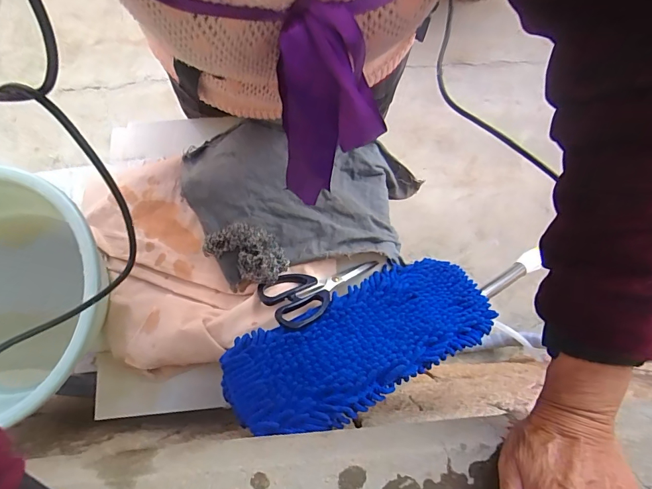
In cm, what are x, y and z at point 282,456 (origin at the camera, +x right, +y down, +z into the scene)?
(-3.5, 17.2, 32.2)

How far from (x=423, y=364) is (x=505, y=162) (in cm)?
95.7

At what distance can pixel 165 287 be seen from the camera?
572mm

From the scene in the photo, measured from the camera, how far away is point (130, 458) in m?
0.342

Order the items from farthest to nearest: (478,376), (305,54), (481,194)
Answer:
1. (481,194)
2. (478,376)
3. (305,54)

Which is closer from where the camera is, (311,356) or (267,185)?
(311,356)

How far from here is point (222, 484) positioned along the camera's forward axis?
0.311 m

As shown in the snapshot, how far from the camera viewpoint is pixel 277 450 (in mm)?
332

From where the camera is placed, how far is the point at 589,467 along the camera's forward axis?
267mm

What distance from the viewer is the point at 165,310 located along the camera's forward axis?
0.542m

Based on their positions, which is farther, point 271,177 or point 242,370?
point 271,177

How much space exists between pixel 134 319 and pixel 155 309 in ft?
0.108

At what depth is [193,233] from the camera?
1.946ft

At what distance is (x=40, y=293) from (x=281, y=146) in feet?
1.390

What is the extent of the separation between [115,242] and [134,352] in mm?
175

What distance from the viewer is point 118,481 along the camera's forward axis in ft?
1.018

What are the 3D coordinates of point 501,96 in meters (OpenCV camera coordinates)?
(0.614, -0.517, 1.385)

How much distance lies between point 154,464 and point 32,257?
0.427 m

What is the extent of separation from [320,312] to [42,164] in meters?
1.173

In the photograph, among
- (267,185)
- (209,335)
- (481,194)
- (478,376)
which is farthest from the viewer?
(481,194)

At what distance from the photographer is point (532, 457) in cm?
27.9

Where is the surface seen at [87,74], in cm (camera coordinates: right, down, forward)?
(-85.3, -60.8, 142.1)

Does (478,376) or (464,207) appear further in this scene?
(464,207)
